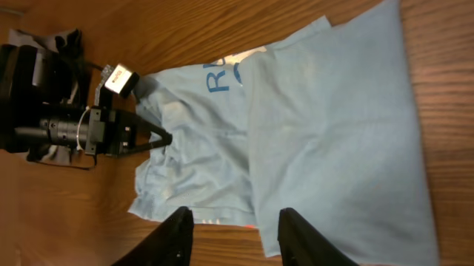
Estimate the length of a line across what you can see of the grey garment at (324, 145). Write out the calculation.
Real span ≈ 17.2 cm
Opposite edges: (249, 157), (419, 131)
Span in the image = √((419 - 249)² + (157 - 131)²) = 172 px
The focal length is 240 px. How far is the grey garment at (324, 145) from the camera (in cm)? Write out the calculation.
Distance = focal length · real span / span in the image = 240 · 17.2 / 172 = 24.0 cm
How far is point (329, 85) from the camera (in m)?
0.250
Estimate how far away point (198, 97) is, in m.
0.347
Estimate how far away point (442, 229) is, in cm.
19.9
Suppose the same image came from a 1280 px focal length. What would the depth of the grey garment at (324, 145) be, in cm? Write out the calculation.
Distance = focal length · real span / span in the image = 1280 · 17.2 / 172 = 128.0 cm
